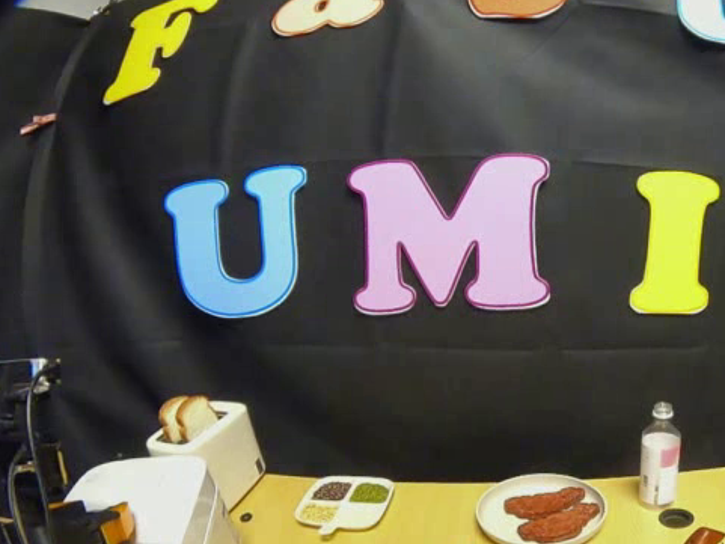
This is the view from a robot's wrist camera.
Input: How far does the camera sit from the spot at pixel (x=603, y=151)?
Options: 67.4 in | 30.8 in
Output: 30.8 in
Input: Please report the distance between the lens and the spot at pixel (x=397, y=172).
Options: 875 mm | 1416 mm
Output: 875 mm
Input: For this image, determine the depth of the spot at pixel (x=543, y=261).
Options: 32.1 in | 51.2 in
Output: 32.1 in
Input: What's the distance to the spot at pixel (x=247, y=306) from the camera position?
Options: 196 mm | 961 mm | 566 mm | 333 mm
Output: 961 mm
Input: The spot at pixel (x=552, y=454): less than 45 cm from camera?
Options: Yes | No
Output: No
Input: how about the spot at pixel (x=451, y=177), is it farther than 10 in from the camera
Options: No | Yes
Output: Yes
